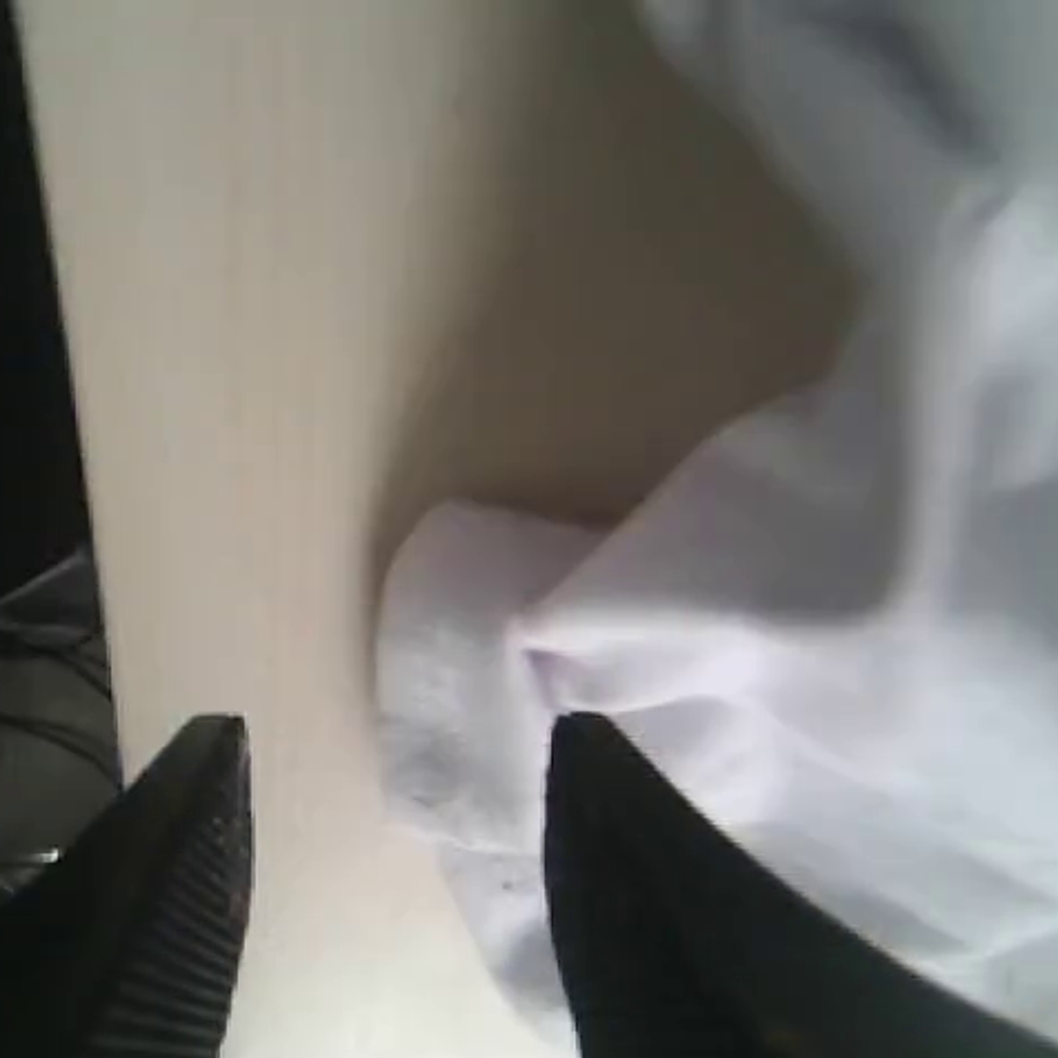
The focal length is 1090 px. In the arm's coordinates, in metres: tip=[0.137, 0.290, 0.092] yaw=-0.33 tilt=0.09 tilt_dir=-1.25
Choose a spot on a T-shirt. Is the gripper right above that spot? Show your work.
T-shirt: pixel (796, 603)
Going straight down, the gripper lands at: (368, 456)
Offset right in the image ≈ 0.079 m
Offset up in the image ≈ -0.021 m
Image right, in the arm's axes = (cos(yaw), sin(yaw)) = (cos(-0.33), sin(-0.33)) = (0.946, -0.324)
Image up, in the arm's axes = (-sin(yaw), cos(yaw)) = (0.324, 0.946)
Move = offset right × image right + offset up × image up = 0.079 × (0.946, -0.324) + (-0.021) × (0.324, 0.946) = (0.068, -0.045) m
Target = tip + move = (0.137, 0.290) + (0.068, -0.045) = (0.205, 0.245) m
Distance to move = √(0.068² + (-0.045)²) = 0.082 m
Lined up (within 0.02 m)? 0.082 ≥ 0.02, so no
